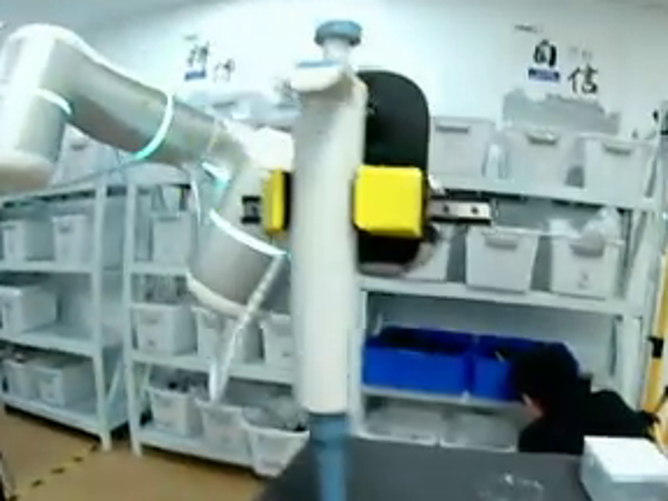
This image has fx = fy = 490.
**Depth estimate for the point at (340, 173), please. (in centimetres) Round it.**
I'd say 17 centimetres.

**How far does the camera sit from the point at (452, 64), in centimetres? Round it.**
Looks like 240 centimetres.

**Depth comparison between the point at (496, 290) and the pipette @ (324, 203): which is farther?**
The point at (496, 290), it's more distant.

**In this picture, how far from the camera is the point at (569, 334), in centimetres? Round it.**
Roughly 217 centimetres.

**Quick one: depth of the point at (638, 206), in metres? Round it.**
Roughly 1.62 metres from the viewpoint.

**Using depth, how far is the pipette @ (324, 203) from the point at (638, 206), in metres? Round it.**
They're about 1.86 metres apart.

